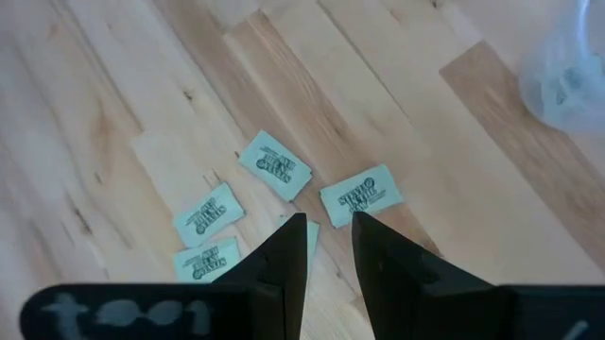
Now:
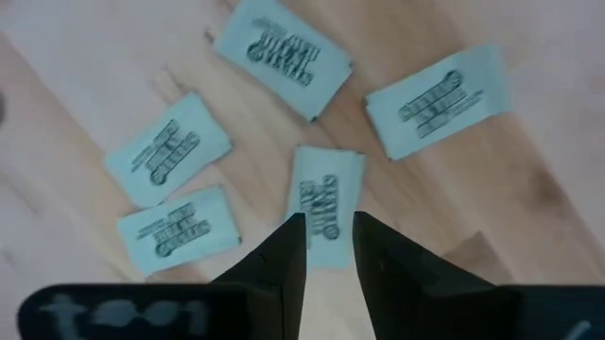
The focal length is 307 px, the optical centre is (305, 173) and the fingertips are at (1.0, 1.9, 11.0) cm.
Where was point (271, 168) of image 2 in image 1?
[265, 228]
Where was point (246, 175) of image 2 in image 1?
[250, 231]
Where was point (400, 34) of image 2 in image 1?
[339, 157]
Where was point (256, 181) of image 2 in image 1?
[256, 236]
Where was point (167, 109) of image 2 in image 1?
[210, 191]
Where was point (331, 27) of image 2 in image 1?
[302, 152]
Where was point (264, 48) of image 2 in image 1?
[265, 162]
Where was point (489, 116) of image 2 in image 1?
[390, 205]
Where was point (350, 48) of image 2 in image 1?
[312, 164]
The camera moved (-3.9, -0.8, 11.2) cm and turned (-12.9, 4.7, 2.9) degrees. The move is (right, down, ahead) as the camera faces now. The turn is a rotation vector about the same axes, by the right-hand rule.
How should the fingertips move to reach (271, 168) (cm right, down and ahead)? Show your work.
Match in image 1: (265, 228)
Lens distortion: small
With the camera's turn undone = (265, 228) rotated by (12.9, -4.7, -2.9) degrees = (241, 161)
Disparity in x = 241 - 271 = -30 px
Pixels from centre = 241 - 305 = -64 px
Depth = (focal length · move right - pixels from centre · move ahead) / disparity = (307 · (-3.9) - (-64) · 11.2) / (-30) = (-1197.3 - (-716.8)) / (-30) = -480.5 / (-30) = 16.0 cm
Right of the camera = (x - centre x) · depth / focal length = (271 - 305) · 16.0 / 307 = -1.8 cm
Down from the camera = (y - centre y) · depth / focal length = (168 - 173) · 16.0 / 307 = -0.3 cm
From the fingertips = (right, down, depth) - fingertips = (-1.8, -0.3, 16.0) - (1.0, 1.9, 11.0) = (-2.8, -2.2, 5.0) cm
If I closed now, would that point be between the fingertips? no
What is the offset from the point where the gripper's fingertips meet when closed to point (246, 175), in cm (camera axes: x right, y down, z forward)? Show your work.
Match in image 1: (250, 231)
Lens distortion: small
With the camera's turn undone = (250, 231) rotated by (12.9, -4.7, -2.9) degrees = (226, 165)
Disparity in x = 226 - 246 = -20 px
Pixels from centre = 226 - 305 = -79 px
Depth = (focal length · move right - pixels from centre · move ahead) / disparity = (307 · (-3.9) - (-79) · 11.2) / (-20) = (-1197.3 - (-884.8)) / (-20) = -312.5 / (-20) = 15.6 cm
Right of the camera = (x - centre x) · depth / focal length = (246 - 305) · 15.6 / 307 = -3.0 cm
Down from the camera = (y - centre y) · depth / focal length = (175 - 173) · 15.6 / 307 = 0.1 cm
From the fingertips = (right, down, depth) - fingertips = (-3.0, 0.1, 15.6) - (1.0, 1.9, 11.0) = (-4.0, -1.8, 4.6) cm
If I closed now, would that point be between the fingertips? no
